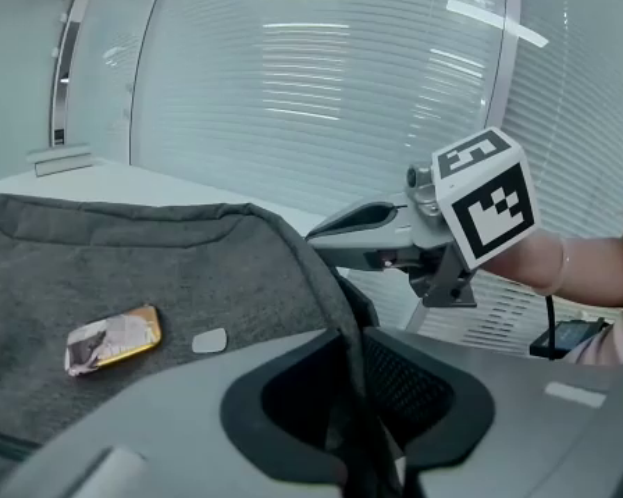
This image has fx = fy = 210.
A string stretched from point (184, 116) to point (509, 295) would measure one hundred five centimetres.
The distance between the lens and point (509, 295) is forty-one centimetres.
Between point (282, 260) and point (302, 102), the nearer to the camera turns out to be point (282, 260).
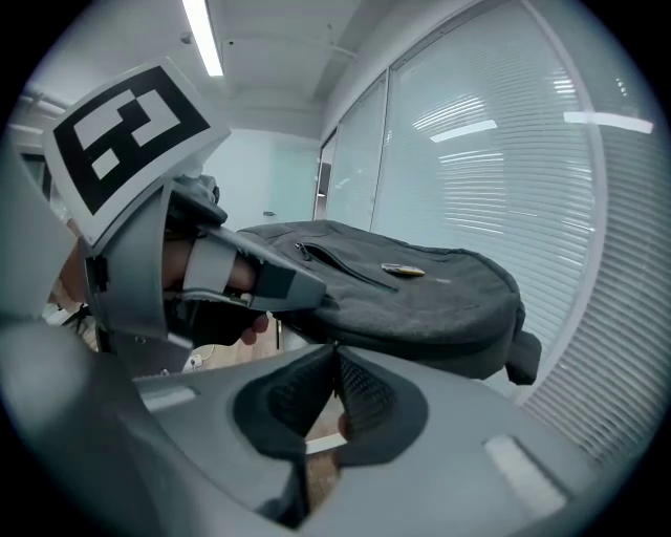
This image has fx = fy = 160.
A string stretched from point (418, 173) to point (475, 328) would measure eighty-seven centimetres.
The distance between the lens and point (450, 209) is fifty-six centimetres.
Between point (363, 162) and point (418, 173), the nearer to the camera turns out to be point (418, 173).
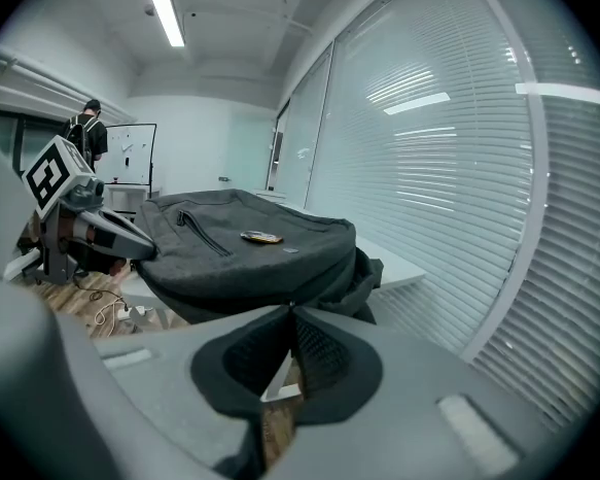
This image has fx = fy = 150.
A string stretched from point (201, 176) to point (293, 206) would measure two hundred thirty-eight centimetres.
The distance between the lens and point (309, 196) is one hundred eight centimetres.
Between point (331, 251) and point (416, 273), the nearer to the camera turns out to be point (331, 251).
